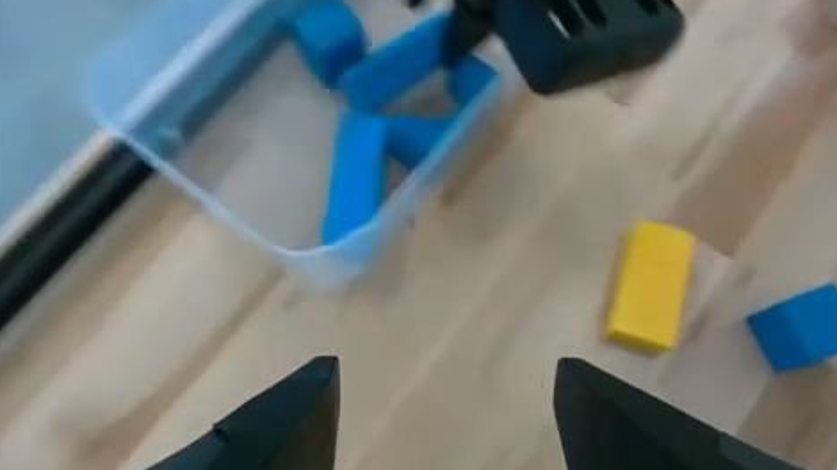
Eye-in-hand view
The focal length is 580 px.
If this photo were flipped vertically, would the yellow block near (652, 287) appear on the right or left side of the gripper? Right.
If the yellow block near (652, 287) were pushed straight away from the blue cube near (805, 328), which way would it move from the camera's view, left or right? Left.
